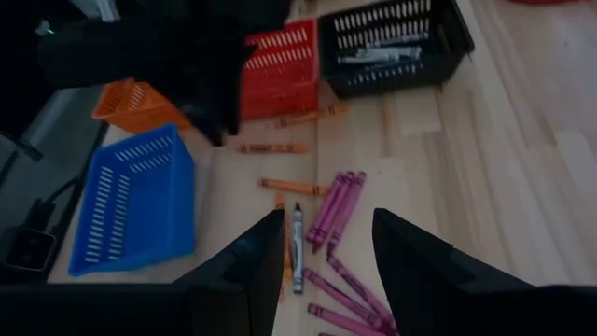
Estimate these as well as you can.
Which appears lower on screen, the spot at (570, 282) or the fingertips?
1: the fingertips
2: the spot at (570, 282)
2
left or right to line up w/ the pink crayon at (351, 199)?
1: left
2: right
2
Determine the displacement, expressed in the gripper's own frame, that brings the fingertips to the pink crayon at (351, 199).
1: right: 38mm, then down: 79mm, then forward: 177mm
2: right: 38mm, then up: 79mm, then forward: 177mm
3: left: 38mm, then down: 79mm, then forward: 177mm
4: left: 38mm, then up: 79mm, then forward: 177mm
1
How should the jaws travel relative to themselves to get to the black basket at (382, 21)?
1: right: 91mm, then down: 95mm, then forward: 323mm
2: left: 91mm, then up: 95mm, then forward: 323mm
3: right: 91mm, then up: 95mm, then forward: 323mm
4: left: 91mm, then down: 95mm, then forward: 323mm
3
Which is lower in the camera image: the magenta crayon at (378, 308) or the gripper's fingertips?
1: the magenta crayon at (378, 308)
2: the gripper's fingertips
1
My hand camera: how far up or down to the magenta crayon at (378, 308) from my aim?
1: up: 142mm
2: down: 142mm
2
